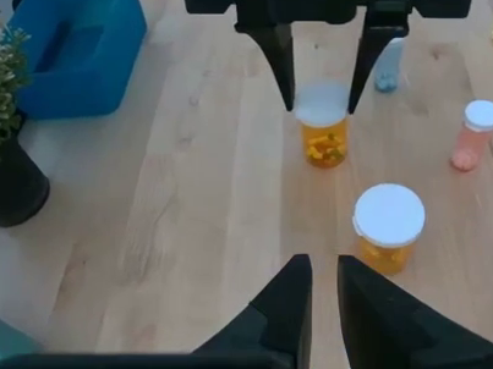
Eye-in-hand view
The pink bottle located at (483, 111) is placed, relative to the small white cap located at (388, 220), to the right in this shot.
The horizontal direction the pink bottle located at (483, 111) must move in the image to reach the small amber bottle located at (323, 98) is left.
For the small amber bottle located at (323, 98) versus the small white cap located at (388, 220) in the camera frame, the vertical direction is up.
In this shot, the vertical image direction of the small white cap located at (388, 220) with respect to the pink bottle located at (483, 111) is down.
